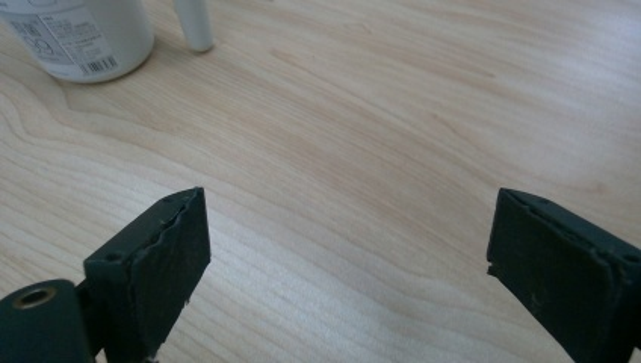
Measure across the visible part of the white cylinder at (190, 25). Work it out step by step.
True size ≈ 1.8 cm
Endpoints: (181, 27), (209, 22)
Size in pixels = √((209 − 181)² + (27 − 22)²) = 28 px
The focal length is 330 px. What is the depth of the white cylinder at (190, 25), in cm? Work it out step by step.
Distance = focal length × true size / size in pixels = 330 × 1.8 / 28 = 21.2 cm
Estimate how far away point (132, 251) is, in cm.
6.0
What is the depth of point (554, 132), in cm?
19.7
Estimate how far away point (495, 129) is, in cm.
19.6
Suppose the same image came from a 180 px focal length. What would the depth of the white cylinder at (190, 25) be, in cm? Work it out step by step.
Distance = focal length × true size / size in pixels = 180 × 1.8 / 28 = 11.6 cm
